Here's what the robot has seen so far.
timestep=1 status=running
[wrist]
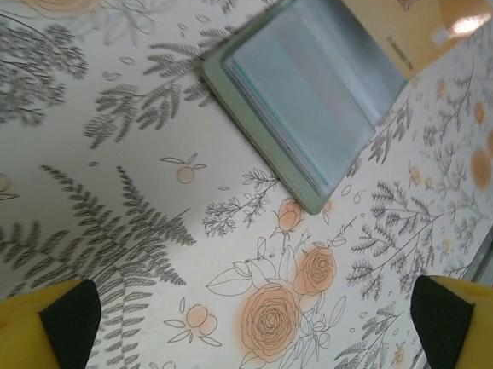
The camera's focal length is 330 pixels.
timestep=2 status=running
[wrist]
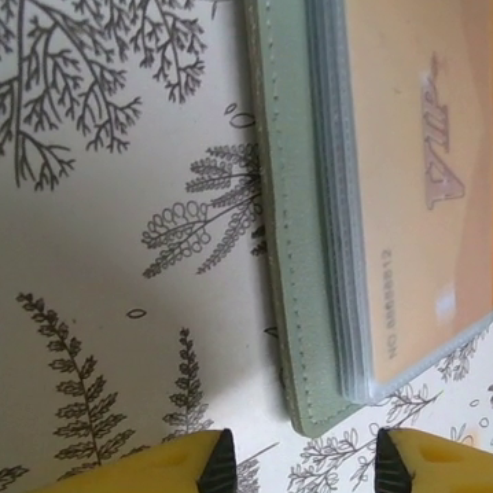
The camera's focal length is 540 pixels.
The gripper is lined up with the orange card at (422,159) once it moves 25 millimetres right and 40 millimetres up.
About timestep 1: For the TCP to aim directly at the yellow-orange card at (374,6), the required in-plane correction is 69 millimetres right and 75 millimetres up.
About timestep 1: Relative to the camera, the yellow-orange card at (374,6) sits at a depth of 187 millimetres.
